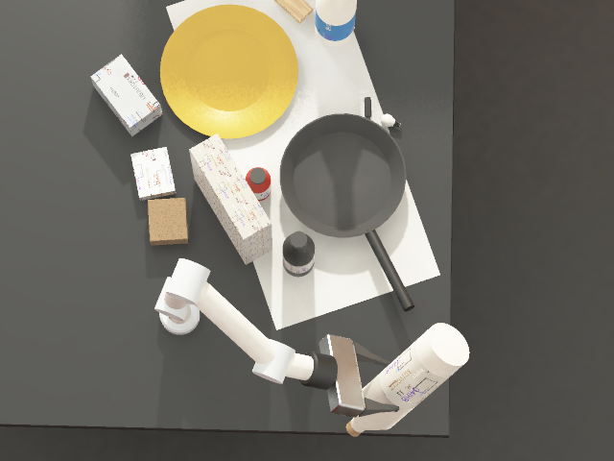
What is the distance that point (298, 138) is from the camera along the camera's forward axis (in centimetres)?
469.0

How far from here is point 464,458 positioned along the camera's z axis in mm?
5374

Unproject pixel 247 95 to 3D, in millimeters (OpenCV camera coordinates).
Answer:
(-113, -258, 4736)

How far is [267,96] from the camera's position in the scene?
4733 mm

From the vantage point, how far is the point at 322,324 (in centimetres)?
466.1

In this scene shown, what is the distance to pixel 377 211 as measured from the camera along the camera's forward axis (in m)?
4.697

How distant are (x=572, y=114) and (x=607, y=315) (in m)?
0.458

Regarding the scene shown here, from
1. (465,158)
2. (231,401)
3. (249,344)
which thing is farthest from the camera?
(465,158)

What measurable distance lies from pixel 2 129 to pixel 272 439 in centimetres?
105.1

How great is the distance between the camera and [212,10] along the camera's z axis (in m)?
4.756

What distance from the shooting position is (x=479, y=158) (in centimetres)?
549.7

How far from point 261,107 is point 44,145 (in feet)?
1.380

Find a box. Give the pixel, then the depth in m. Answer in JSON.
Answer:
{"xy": [153, 173], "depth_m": 4.683}

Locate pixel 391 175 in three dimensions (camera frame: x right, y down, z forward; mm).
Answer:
(162, -105, 4707)

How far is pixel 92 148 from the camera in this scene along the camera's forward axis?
15.486 feet

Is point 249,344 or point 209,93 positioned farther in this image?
point 209,93

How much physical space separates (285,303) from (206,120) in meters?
0.382
